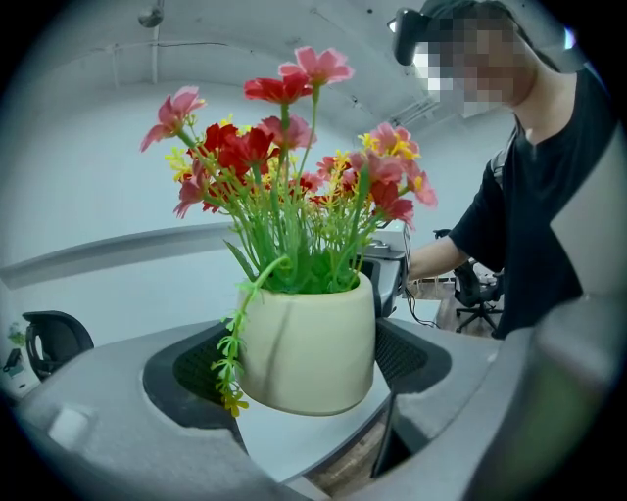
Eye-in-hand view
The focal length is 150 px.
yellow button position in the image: Yellow button not found
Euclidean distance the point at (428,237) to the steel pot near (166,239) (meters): Steel pot not visible
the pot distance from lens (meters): 0.06
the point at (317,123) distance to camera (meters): 1.66
